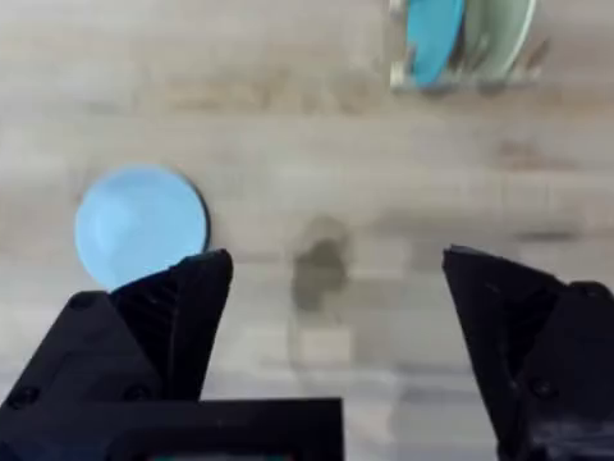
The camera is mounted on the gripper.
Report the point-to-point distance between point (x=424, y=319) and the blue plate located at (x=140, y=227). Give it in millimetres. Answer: 257
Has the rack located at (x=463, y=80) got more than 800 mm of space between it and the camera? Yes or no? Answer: No
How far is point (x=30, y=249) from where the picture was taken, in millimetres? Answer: 429
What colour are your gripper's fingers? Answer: Your gripper's fingers are black.
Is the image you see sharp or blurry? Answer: Rather blurry and soft.
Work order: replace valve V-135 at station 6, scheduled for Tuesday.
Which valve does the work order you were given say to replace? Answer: The work order says to replace valve V-135.
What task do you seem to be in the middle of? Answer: It looks like a task of putting dishes into a rack.
